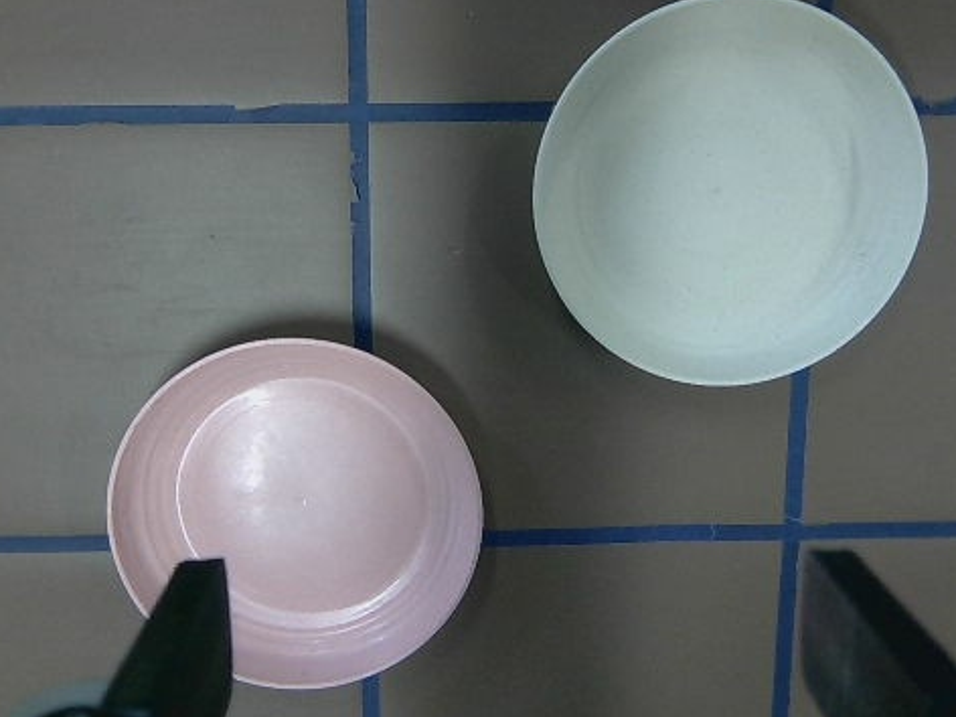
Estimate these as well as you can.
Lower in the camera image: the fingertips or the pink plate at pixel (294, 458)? the fingertips
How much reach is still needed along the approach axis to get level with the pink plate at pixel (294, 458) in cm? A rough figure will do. 36
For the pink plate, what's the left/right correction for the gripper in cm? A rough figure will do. 9 left
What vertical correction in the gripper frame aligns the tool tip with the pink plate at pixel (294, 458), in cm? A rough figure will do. 11 down
